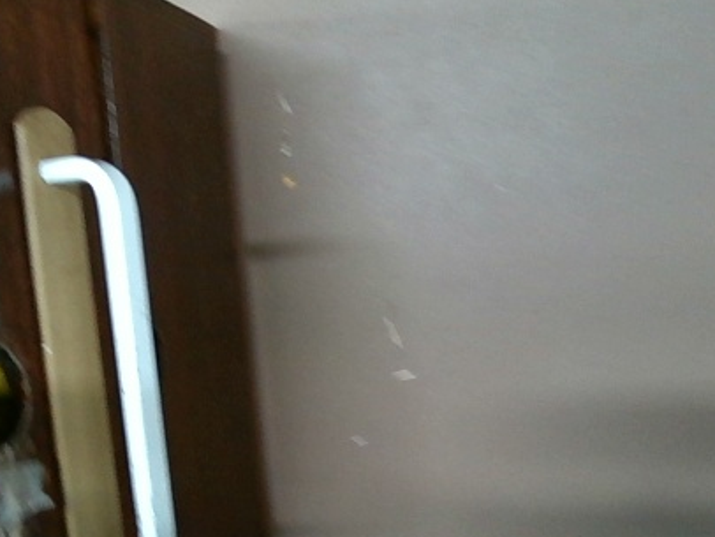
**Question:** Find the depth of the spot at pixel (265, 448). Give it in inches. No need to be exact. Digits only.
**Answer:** 16

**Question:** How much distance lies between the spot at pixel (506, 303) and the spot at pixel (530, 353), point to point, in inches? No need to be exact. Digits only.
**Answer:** 1

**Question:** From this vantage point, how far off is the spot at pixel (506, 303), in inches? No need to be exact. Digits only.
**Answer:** 14

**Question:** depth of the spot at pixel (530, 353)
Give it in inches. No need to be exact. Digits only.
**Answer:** 14

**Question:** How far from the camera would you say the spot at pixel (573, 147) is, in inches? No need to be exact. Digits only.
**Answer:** 14

